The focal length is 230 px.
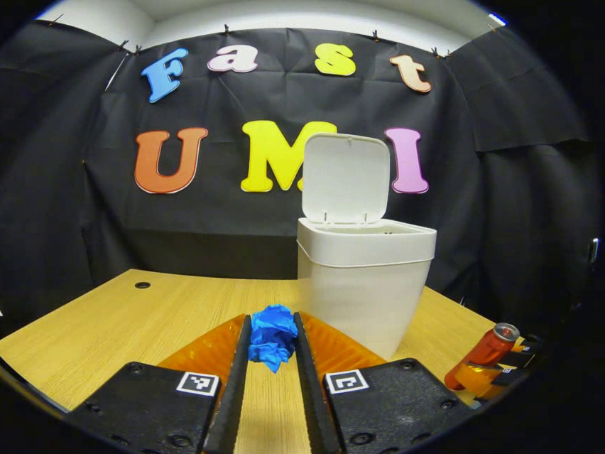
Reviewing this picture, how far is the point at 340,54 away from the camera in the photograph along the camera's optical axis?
0.712 m

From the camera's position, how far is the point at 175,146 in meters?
0.677

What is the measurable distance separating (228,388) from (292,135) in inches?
31.60

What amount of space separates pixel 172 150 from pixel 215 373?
0.831 m

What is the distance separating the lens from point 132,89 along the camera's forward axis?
1.924ft

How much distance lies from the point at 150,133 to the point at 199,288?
2.200ft

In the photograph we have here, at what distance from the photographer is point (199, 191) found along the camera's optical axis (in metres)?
0.696

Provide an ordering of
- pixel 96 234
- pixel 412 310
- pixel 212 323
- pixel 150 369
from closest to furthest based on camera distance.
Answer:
pixel 150 369, pixel 412 310, pixel 212 323, pixel 96 234

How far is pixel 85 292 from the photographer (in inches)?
22.13

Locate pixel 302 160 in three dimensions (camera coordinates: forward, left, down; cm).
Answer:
(74.5, -0.3, -25.8)

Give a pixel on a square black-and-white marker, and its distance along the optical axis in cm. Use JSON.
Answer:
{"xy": [197, 383], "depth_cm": 5.7}

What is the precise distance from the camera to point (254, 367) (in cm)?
30.6

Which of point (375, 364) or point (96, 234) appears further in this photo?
point (96, 234)

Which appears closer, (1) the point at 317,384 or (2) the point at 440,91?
(1) the point at 317,384

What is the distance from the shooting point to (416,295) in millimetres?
283

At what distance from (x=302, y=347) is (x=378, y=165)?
0.406 meters

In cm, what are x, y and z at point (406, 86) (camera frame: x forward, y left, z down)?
(70.3, -46.3, -65.3)

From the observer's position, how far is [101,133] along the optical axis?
0.572 meters
